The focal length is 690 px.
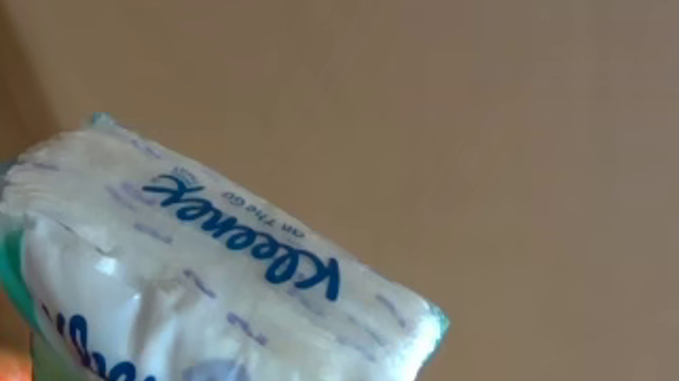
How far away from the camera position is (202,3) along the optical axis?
0.321 meters

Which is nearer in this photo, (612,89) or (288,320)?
(288,320)

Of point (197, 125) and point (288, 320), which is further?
point (197, 125)

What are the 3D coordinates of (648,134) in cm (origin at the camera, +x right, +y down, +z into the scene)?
(14.9, -2.6, 35.6)

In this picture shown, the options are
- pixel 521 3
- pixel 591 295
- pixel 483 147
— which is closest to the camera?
pixel 521 3

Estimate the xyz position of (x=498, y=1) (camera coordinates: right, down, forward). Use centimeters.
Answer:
(7.0, -8.5, 32.7)

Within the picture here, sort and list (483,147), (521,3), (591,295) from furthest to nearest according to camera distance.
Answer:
1. (591,295)
2. (483,147)
3. (521,3)

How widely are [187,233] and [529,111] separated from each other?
11.35 inches

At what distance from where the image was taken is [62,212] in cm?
8.0

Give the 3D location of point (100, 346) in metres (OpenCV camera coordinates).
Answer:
(-0.027, 0.017, 0.073)

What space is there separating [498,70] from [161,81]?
0.529ft

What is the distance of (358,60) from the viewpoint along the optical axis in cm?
33.3

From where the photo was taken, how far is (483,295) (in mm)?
389

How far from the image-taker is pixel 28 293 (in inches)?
3.09

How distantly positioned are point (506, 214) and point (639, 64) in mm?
93

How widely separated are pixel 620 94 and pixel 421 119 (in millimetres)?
94

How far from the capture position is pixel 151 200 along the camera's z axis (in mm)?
88

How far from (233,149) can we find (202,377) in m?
0.283

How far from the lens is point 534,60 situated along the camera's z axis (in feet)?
1.108

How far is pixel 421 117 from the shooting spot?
346mm

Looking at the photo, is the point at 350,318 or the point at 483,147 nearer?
the point at 350,318

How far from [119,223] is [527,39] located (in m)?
0.285

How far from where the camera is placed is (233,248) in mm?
84
